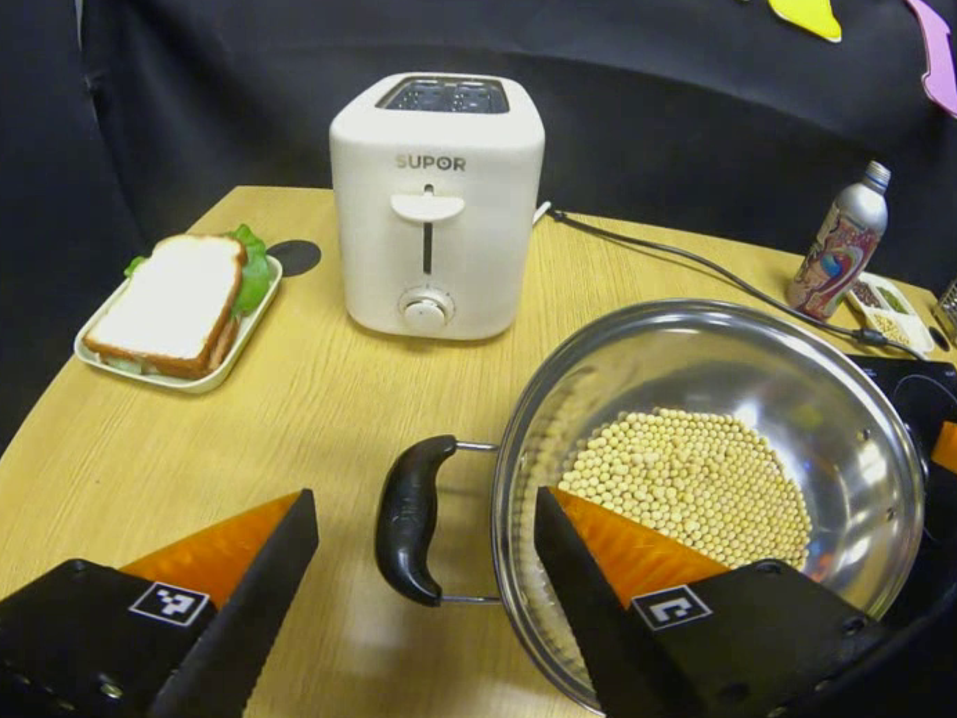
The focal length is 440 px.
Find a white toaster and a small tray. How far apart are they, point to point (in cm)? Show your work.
White toaster: at (434, 137), depth ≈ 19.8 cm
Small tray: at (206, 383), depth ≈ 23.6 cm
Difference in the image plane ≈ 19.9 cm
Depth difference = 23.6 - 19.8 = 3.8 cm
Straight-line distance = √(difference in the image plane² + depth difference²) = √(19.9² + 3.8²) = 20.3 cm
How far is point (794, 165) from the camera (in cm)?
43.6
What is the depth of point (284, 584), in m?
0.10
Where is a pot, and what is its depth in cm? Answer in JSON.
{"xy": [699, 356], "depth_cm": 23.7}
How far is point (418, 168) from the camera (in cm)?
20.4
